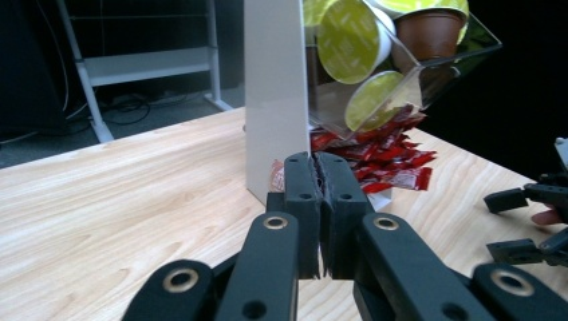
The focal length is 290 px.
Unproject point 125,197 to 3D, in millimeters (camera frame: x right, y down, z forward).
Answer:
(-186, 43, 339)

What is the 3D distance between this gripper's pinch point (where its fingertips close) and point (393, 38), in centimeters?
11.1

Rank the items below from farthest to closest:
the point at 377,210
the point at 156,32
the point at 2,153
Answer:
the point at 156,32 > the point at 2,153 > the point at 377,210

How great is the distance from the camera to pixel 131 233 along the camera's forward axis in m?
0.297

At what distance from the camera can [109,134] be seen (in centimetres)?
152.9

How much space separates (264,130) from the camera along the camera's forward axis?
0.962 ft

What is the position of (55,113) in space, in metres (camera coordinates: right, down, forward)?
(-1.024, -0.215, 1.291)

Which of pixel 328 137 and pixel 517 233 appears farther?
pixel 517 233

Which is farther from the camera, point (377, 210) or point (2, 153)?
point (2, 153)

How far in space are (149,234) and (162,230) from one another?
0.043ft

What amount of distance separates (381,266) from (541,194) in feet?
1.240

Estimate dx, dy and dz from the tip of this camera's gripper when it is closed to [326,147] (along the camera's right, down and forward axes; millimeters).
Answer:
(29, -20, 156)

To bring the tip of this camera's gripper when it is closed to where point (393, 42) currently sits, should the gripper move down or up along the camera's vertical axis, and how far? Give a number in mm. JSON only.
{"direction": "up", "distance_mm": 78}

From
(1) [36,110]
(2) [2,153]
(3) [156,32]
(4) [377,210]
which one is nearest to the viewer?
(4) [377,210]

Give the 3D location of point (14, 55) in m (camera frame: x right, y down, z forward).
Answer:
(-1.062, -0.415, 1.138)

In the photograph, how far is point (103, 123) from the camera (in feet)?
5.209

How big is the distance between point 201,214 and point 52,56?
1.633m

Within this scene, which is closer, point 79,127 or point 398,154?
point 398,154

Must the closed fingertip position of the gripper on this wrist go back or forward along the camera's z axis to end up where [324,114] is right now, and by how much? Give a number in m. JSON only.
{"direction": "forward", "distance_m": 0.122}

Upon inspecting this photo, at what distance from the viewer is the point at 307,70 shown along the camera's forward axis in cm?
22.9

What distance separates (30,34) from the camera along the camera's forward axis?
111.2cm

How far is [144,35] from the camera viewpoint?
1.660 meters

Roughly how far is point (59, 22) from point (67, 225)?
1.537 meters

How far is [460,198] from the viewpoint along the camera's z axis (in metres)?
0.387

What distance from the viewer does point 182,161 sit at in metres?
0.405

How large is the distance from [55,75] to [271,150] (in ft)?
5.534

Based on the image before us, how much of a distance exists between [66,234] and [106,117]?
1679mm
